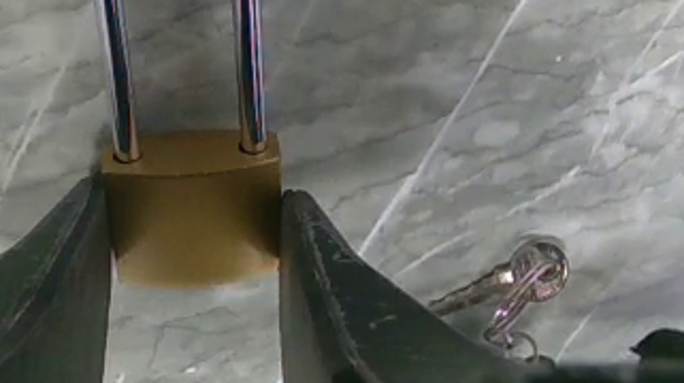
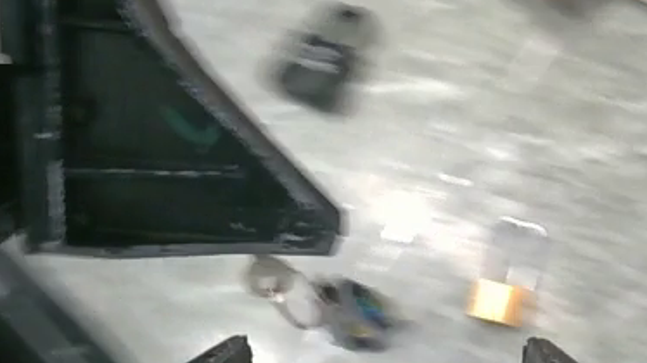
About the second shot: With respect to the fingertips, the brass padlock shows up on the right side of the frame.
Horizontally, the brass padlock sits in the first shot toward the left.
